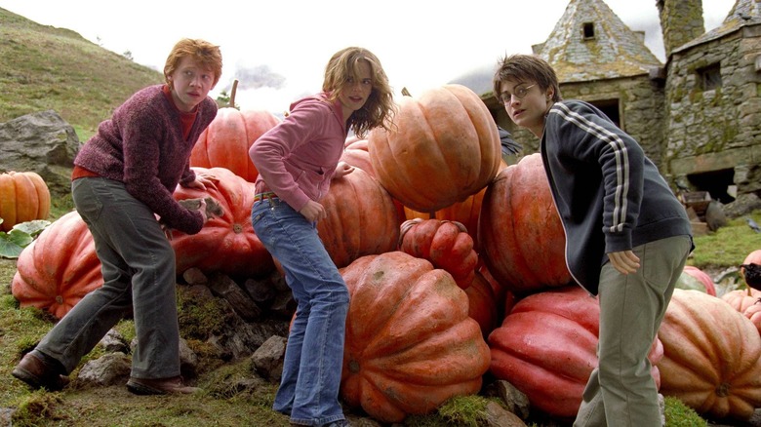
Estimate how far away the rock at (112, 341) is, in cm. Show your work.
Edges: (106, 333), (128, 353)
Actual size ≈ 14.6 cm
Size in the image = √((128 − 106)² + (353 − 333)²) = 30 px
Focal length ≈ 560 px
Distance = focal length × actual size / size in the image = 560 × 14.6 / 30 = 272.5 cm
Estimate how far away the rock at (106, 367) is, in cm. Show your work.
Edges: (77, 381), (129, 359)
Actual size ≈ 25.2 cm
Size in the image = √((129 − 77)² + (381 − 359)²) = 56 px
Distance = focal length × actual size / size in the image = 560 × 25.2 / 56 = 252.0 cm
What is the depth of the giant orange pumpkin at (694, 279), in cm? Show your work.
Edges: (677, 284), (716, 293)
Actual size ≈ 31.3 cm
Size in the image = √((716 − 677)² + (293 − 284)²) = 40 px
Distance = focal length × actual size / size in the image = 560 × 31.3 / 40 = 438.2 cm
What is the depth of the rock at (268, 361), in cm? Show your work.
Edges: (273, 335), (273, 381)
Actual size ≈ 22.0 cm
Size in the image = 381 − 335 = 46 px
Distance = focal length × actual size / size in the image = 560 × 22.0 / 46 = 267.8 cm
